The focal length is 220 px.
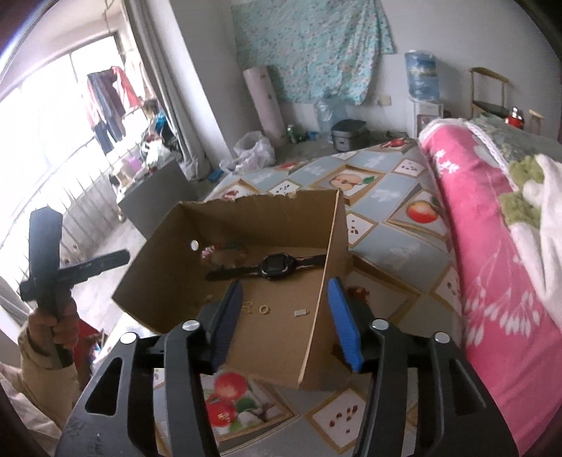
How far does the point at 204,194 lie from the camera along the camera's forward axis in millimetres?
1651

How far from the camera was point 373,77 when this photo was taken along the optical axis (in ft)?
4.33

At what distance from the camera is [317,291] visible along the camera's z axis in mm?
291

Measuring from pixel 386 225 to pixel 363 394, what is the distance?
0.830 ft

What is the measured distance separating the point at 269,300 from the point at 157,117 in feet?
6.87

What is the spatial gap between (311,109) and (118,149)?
2166 millimetres

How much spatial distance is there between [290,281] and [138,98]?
2412mm

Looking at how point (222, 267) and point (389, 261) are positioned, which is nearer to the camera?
point (389, 261)

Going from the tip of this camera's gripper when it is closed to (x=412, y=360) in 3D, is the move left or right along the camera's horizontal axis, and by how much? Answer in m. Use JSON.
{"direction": "right", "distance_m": 0.044}

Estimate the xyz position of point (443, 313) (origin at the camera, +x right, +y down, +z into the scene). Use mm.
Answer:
(187, 97, 194)

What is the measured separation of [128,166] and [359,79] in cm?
197.0

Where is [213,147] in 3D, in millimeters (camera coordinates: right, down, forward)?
(-636, -736, 1709)

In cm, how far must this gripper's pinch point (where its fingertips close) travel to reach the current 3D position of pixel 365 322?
6.1

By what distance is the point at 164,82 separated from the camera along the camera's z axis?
1.21 m

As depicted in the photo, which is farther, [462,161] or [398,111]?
[398,111]

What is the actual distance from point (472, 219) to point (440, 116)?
4.843 feet

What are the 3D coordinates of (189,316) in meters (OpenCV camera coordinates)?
(-0.160, 0.140, 0.314)

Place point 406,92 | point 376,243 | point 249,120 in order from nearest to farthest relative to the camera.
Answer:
point 376,243 < point 406,92 < point 249,120

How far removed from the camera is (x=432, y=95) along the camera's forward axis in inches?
42.05

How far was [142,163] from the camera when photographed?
139.6cm

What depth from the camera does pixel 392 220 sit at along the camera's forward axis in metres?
0.33

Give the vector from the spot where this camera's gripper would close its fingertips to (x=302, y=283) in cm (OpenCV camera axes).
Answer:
(2.2, 3.8, 17.8)

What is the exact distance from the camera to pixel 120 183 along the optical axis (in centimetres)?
126.8

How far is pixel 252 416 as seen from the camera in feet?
0.61

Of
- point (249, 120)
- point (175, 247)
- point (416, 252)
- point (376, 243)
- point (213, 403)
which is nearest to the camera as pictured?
point (213, 403)

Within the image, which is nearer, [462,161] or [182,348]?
[182,348]

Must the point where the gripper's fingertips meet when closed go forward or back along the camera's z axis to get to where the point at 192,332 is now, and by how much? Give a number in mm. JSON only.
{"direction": "back", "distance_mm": 62}
